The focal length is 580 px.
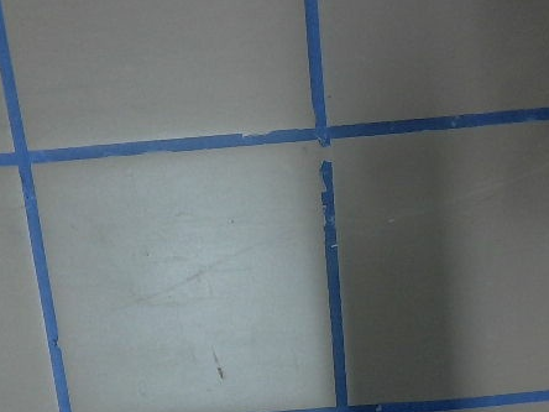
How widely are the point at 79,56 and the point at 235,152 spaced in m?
0.138

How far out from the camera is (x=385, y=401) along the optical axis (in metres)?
0.499

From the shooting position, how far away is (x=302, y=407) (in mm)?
503

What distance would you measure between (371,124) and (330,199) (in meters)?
0.068

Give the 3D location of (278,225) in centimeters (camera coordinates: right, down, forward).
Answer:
(0.4, 1.6, 47.4)

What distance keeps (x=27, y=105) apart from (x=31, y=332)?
0.623 feet

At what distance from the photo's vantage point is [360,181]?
0.464 meters

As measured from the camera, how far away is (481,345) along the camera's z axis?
48.5 cm

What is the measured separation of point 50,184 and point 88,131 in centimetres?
5.5

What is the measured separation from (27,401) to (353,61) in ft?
1.320

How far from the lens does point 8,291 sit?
0.495 m

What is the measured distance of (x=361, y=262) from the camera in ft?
1.564

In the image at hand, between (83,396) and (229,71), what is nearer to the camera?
(229,71)

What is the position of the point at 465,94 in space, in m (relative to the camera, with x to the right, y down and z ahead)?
(0.148, -0.086, 0.446)

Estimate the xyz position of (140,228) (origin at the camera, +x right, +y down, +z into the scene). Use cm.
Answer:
(-10.9, 1.8, 47.9)

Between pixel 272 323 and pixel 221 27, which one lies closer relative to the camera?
pixel 221 27

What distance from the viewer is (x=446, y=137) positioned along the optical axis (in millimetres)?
453

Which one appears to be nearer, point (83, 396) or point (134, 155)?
point (134, 155)

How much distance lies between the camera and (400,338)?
19.19 inches

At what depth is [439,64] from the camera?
0.443 meters

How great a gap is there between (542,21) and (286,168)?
224 millimetres
